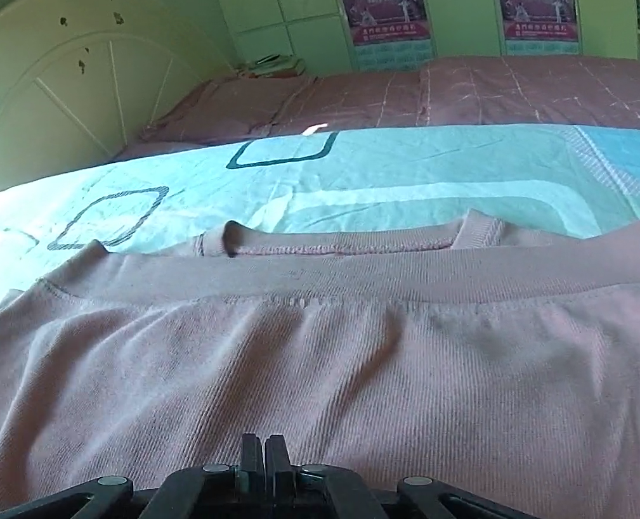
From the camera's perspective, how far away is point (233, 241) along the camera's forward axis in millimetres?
335

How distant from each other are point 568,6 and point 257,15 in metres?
1.539

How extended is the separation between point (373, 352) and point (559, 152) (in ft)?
0.910

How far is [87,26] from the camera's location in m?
1.239

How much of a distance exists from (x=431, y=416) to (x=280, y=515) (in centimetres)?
10.8

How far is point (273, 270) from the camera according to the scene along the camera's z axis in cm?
29.4

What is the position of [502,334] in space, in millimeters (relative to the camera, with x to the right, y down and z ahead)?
(89, 34, 217)

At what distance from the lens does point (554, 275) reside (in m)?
0.241

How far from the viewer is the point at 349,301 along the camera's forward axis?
0.254m

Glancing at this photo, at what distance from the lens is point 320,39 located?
2.226m

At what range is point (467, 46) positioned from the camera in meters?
2.072

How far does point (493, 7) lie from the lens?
1.928 metres

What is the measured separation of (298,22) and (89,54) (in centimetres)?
124.0

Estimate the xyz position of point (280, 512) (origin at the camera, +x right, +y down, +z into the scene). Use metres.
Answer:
(-0.007, 0.053, 0.090)

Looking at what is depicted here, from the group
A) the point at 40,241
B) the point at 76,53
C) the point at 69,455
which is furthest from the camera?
the point at 76,53

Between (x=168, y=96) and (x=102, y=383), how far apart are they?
1.665 metres

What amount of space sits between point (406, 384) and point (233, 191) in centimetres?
27.0

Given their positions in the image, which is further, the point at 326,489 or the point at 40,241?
the point at 40,241

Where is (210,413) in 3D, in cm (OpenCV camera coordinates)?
(-4.7, 6.7, 19.6)

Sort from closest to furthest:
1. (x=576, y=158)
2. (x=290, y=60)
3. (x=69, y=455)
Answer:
(x=69, y=455)
(x=576, y=158)
(x=290, y=60)

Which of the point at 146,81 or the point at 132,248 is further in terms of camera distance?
the point at 146,81

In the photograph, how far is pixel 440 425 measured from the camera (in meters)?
0.179

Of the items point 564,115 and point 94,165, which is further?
point 94,165
